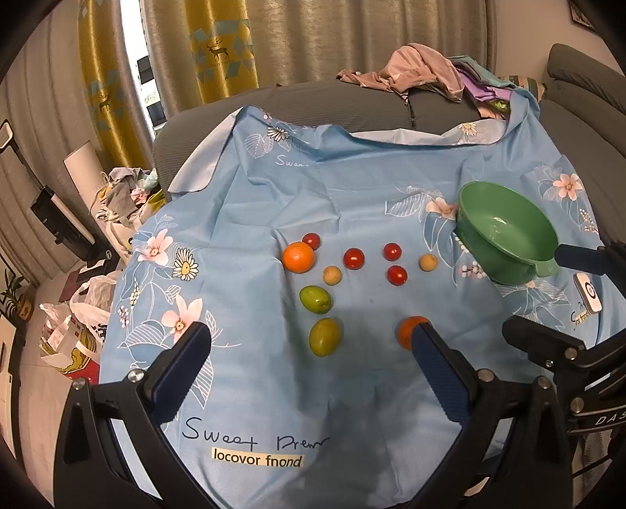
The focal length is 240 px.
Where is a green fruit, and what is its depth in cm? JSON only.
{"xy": [324, 336], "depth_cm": 25.1}
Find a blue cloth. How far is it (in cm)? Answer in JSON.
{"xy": [366, 426], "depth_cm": 19.0}
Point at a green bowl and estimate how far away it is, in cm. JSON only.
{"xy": [503, 228], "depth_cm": 35.9}
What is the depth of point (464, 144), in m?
0.563
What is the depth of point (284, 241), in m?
0.381
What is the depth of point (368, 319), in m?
0.291
